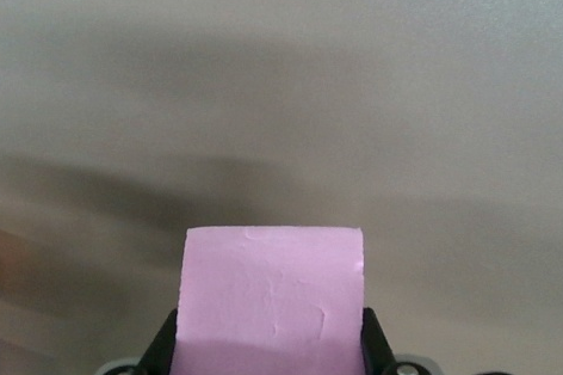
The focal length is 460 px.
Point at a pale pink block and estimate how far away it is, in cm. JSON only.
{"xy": [271, 312], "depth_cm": 13.6}
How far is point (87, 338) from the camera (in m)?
0.351
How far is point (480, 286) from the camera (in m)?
0.298
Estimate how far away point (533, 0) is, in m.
0.240
